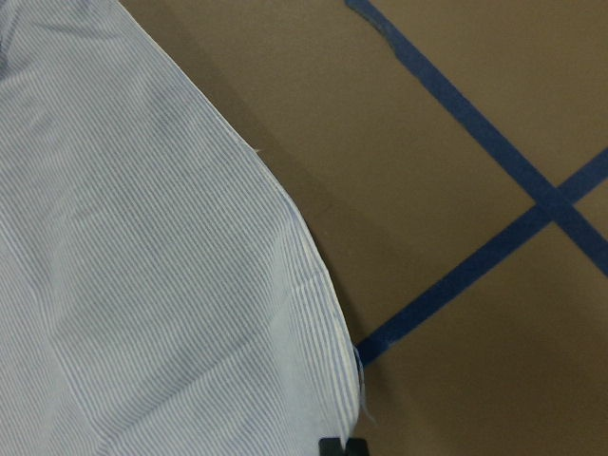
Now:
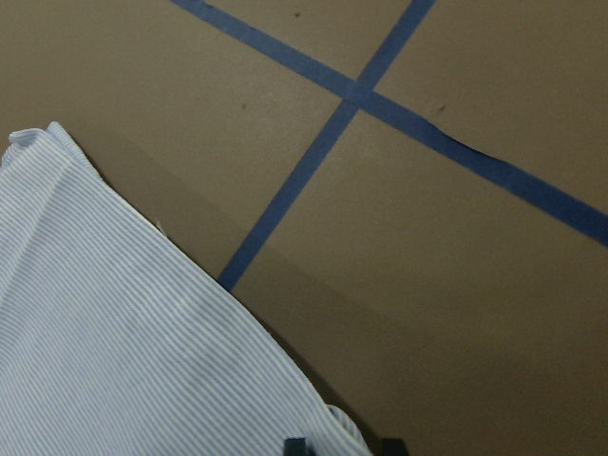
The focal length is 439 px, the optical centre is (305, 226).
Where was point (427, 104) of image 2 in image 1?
out of view
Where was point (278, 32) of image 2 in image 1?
out of view
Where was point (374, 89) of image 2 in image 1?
out of view
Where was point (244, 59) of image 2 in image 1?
out of view
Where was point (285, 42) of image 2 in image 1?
out of view
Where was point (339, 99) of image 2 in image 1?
out of view
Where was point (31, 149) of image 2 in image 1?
out of view
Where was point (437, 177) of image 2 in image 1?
out of view
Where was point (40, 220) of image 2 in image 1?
out of view
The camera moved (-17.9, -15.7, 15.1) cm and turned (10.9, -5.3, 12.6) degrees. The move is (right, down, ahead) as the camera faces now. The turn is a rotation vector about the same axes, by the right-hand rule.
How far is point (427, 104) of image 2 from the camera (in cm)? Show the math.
Match in image 1: out of view, so can't triangulate
Estimated depth ≈ 19.0 cm
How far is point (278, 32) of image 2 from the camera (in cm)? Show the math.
Match in image 1: out of view, so can't triangulate
Estimated depth ≈ 23.1 cm
